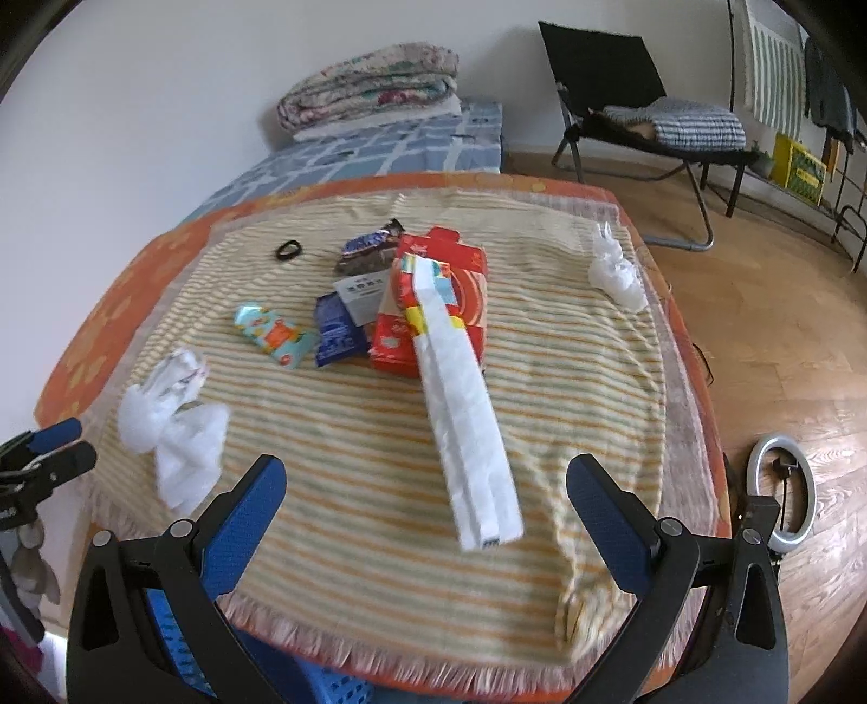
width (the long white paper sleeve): 1.5 in
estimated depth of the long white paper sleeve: 7.1 in
